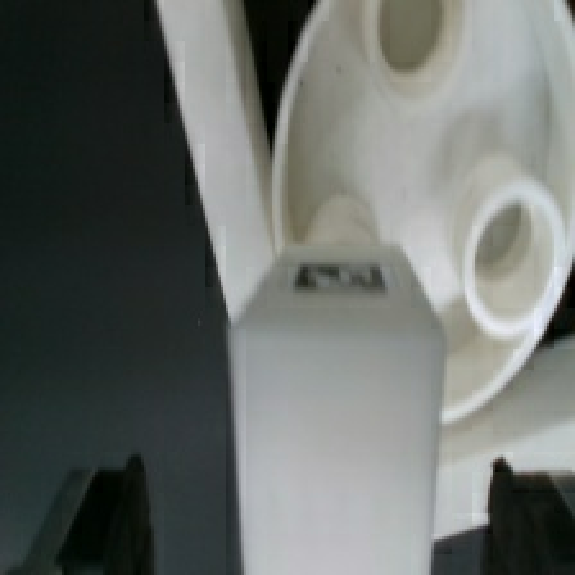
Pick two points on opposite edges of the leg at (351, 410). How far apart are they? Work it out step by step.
Real size ~ 3.5 cm
Opposite edges: (234, 410), (437, 410)
Size in pixels = 437 - 234 = 203 px
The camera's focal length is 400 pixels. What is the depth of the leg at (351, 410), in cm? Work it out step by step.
Depth = focal length * real size / size in pixels = 400 * 3.5 / 203 = 6.9 cm
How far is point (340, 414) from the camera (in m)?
0.071
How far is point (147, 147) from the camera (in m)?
0.167
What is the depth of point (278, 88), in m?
0.158
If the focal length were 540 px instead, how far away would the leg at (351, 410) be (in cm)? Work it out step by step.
Depth = focal length * real size / size in pixels = 540 * 3.5 / 203 = 9.3 cm
